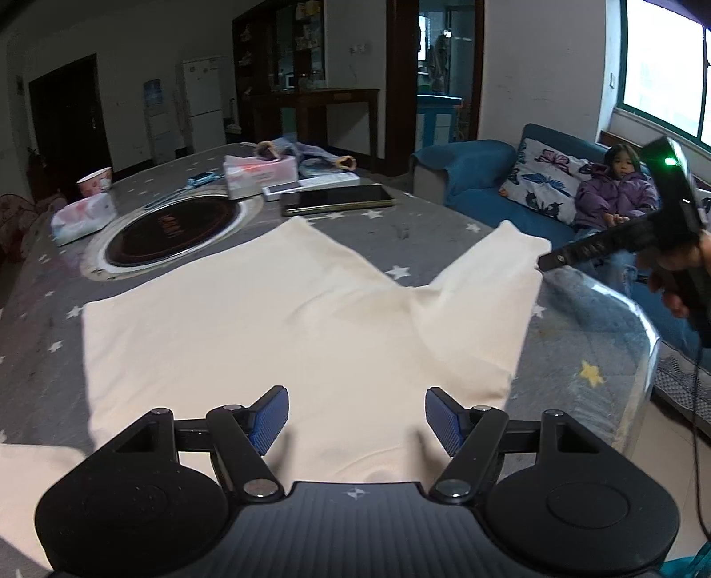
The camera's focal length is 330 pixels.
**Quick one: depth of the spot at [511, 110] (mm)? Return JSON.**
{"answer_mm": 1526}

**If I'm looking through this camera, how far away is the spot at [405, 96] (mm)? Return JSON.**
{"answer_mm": 2213}

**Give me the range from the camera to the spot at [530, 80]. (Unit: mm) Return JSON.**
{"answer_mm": 1328}

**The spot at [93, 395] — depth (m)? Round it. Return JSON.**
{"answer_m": 0.19}

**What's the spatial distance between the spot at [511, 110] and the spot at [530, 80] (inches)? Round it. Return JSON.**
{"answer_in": 9}

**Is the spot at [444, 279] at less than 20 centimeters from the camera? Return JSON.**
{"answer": false}

